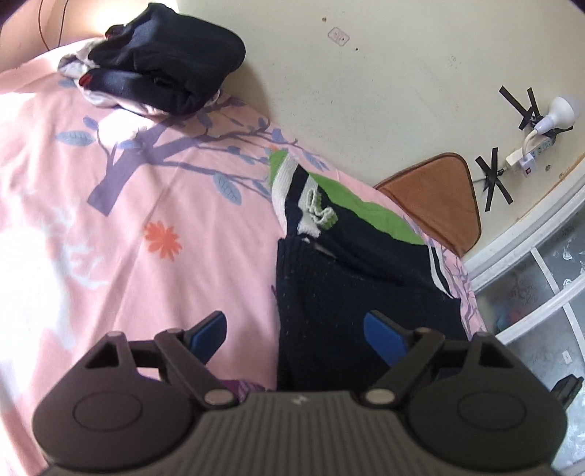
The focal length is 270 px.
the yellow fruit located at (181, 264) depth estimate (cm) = Not in frame
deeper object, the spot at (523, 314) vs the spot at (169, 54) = spot at (523, 314)
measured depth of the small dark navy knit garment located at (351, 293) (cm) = 26.1
